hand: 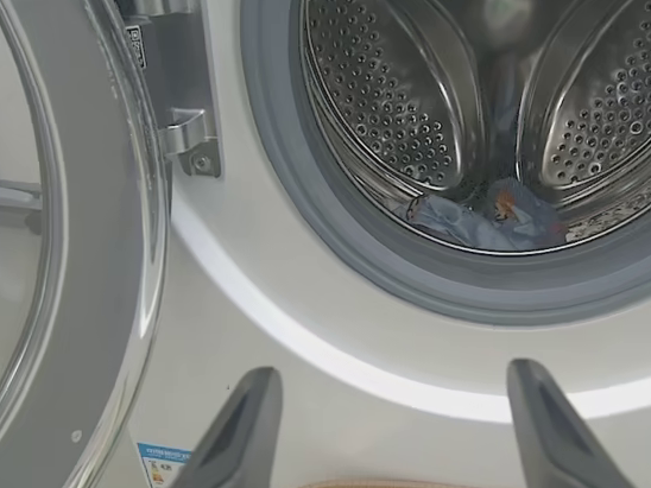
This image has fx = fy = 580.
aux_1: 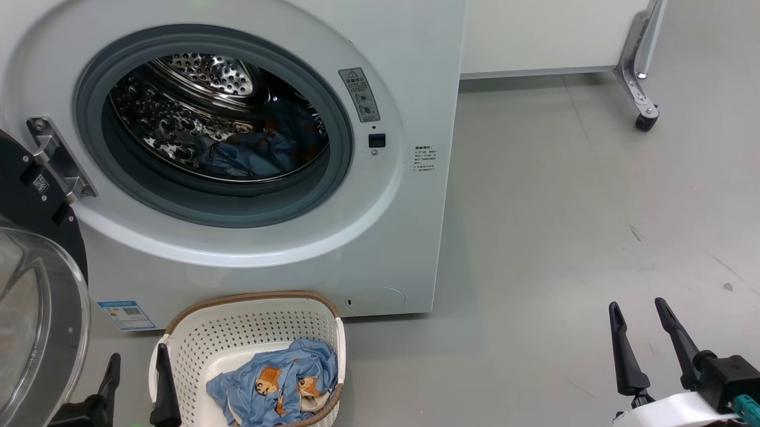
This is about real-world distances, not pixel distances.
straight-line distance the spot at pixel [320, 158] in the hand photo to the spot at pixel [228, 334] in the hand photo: 14.6 cm
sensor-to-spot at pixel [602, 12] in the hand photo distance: 61.2 cm
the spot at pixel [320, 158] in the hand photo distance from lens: 40.8 cm
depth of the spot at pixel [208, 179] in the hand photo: 41.2 cm
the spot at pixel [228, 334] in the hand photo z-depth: 44.1 cm
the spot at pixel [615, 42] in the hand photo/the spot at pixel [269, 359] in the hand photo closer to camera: the spot at pixel [269, 359] in the hand photo
